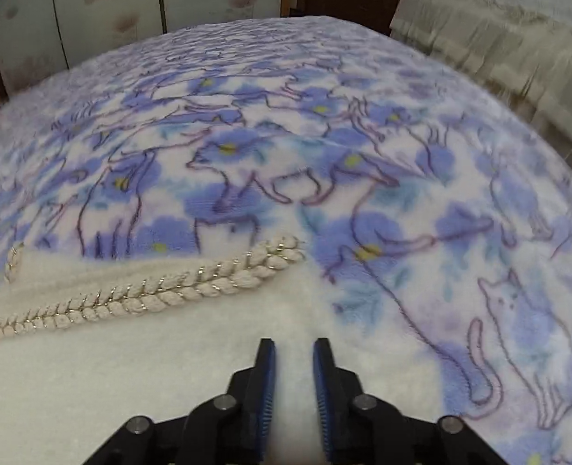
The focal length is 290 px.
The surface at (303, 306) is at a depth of 13.2 cm.
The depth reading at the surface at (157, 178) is 19.7 cm.
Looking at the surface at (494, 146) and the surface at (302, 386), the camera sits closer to the surface at (302, 386).
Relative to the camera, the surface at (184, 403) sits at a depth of 9.5 cm.
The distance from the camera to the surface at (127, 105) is 31.9 cm.
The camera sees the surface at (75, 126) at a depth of 30.4 cm.
